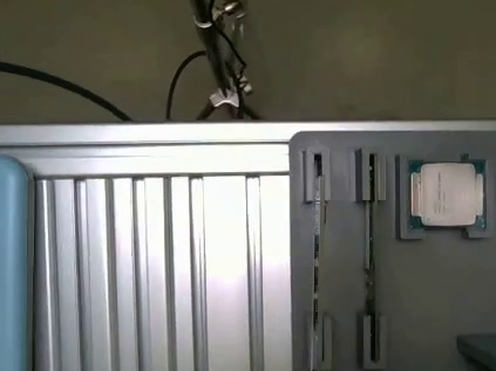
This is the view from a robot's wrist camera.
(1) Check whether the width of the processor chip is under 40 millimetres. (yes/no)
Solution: no
